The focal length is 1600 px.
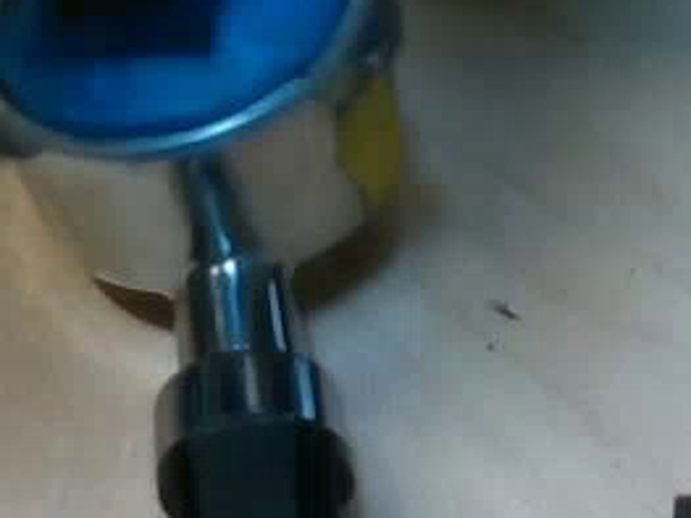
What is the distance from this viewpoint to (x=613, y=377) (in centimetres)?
23.9

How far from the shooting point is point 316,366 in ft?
0.718

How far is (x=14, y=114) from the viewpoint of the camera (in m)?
0.213

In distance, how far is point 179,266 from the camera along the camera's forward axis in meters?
0.223

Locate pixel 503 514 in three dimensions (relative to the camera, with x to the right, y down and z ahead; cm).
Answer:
(2.2, 3.5, 22.6)

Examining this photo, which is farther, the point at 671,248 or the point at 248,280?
the point at 671,248

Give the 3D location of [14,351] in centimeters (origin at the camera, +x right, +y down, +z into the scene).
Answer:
(-5.0, 1.4, 24.1)

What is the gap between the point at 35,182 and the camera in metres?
0.223

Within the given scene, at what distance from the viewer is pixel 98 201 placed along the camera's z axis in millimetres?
217

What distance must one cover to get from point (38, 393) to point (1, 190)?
4.0cm

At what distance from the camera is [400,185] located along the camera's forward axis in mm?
261

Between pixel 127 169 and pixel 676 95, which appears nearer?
pixel 127 169

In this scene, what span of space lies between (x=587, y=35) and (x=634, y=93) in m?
0.015

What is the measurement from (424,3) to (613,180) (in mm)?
49

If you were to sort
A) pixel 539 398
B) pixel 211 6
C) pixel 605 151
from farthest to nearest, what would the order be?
pixel 605 151
pixel 539 398
pixel 211 6

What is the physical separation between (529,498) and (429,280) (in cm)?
4.0

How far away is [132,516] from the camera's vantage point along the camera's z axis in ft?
0.737

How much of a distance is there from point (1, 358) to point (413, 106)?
0.081 metres

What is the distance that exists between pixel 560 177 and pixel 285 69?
0.227 ft

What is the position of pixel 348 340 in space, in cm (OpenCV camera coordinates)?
(0.0, 1.2, 24.3)

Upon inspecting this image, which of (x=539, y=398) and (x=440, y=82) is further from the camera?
(x=440, y=82)

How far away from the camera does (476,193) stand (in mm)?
260

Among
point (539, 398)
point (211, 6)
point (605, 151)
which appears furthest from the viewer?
point (605, 151)
